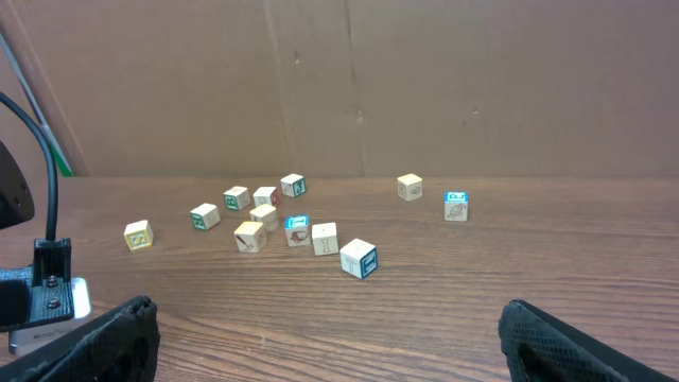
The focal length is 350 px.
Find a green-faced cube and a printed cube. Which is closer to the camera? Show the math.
Green-faced cube: pixel (206, 218), depth ≈ 53.6 cm
Printed cube: pixel (359, 250), depth ≈ 39.0 cm
Depths: 39.0 < 53.6
Closer: printed cube
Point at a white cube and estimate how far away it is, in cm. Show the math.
Location: (324, 231)
Edge pixels: (323, 224), (327, 254)
Size in the image = √((327 − 323)² + (254 − 224)²) = 30 px
Real size ≈ 3.8 cm
Depth = focal length × real size / size in the image = 350 × 3.8 / 30 = 44.3 cm
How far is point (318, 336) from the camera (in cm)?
32.4
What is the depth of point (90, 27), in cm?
70.8
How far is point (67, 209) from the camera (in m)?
0.692
